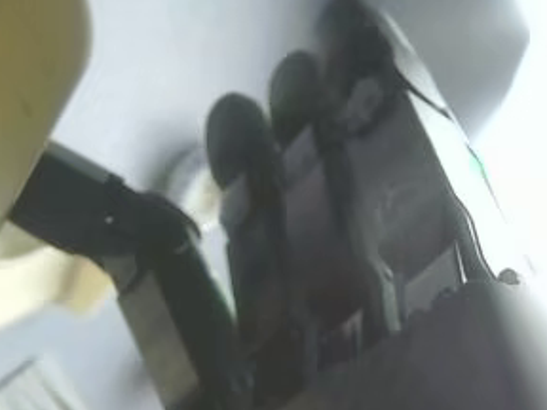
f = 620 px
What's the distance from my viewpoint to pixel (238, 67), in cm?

28.4

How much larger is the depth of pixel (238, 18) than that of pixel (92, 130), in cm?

3.7

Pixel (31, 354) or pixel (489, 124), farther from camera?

pixel (489, 124)

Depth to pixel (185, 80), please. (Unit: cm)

25.9

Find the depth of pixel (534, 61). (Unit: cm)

28.0

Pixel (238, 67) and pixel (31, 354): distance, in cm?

15.5

